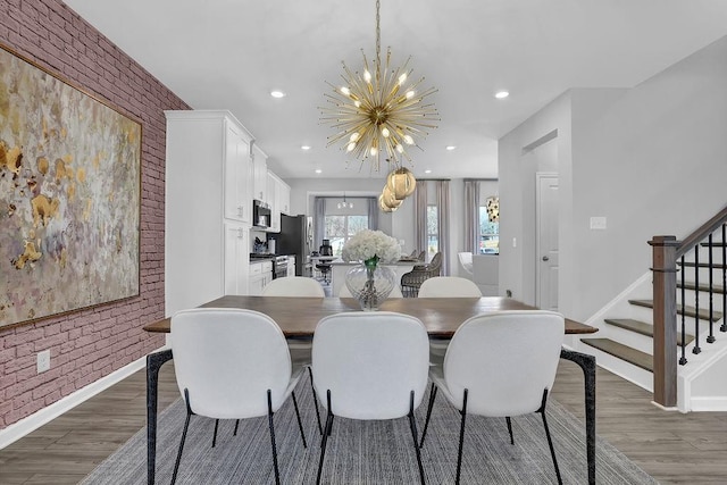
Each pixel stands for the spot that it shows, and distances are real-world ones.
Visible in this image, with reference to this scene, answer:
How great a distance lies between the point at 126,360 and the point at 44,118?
1948mm

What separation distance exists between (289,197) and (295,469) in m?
7.53

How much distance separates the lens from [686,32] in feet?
9.61

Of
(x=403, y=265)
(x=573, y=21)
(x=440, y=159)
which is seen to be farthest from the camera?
(x=440, y=159)

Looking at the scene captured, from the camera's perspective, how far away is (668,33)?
295 centimetres

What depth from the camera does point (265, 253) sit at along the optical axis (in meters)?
6.74

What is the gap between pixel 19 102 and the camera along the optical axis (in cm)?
221

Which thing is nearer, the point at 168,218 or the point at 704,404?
the point at 704,404

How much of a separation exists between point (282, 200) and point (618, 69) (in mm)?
6075

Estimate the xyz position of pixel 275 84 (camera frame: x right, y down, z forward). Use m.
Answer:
(-0.84, -1.51, 3.86)

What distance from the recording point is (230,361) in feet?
5.05

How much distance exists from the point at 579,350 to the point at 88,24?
4926 mm

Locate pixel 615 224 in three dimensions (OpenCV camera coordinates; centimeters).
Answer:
(247, -18, 396)

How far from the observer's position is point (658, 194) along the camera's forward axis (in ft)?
12.9

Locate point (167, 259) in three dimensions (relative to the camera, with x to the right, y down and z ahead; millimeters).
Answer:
(-1937, 168, 3988)

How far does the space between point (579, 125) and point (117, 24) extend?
13.2 feet

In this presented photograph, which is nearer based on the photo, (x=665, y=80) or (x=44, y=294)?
(x=44, y=294)

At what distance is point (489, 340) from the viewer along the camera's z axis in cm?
152

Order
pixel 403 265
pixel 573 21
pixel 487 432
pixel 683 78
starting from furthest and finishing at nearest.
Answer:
1. pixel 403 265
2. pixel 683 78
3. pixel 573 21
4. pixel 487 432

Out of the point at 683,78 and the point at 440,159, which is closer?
the point at 683,78

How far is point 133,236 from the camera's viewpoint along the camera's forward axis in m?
3.38

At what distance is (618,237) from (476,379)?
3.19 meters

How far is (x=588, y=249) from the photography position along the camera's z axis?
13.0 ft
